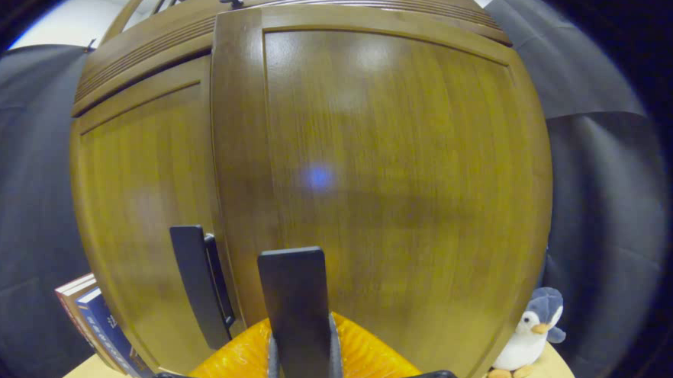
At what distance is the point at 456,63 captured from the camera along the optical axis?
17.2 cm

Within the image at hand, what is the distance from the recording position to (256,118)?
6.95 inches

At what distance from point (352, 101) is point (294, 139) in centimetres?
5.6

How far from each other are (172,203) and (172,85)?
0.423 feet

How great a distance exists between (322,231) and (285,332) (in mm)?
90

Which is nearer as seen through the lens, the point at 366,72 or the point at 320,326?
the point at 320,326

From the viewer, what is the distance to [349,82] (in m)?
0.178

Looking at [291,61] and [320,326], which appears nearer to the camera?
[320,326]

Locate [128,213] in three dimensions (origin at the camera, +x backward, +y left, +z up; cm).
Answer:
(-18.3, 21.1, -1.9)

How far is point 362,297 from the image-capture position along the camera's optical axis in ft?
0.611

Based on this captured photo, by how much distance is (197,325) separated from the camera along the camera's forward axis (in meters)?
0.198

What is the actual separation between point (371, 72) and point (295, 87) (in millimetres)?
62

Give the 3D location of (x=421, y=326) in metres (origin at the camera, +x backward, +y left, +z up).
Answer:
(-0.193, -0.089, -0.146)

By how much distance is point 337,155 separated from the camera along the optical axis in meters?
0.181

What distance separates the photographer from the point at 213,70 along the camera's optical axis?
6.66 inches

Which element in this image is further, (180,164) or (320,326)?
(180,164)

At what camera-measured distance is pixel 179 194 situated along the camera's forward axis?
18.2 cm

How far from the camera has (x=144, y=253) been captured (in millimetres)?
189

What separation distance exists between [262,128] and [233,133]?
0.024 m

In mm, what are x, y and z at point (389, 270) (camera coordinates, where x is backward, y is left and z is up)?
(-186, -45, -74)

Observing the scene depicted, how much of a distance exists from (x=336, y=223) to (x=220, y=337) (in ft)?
0.496
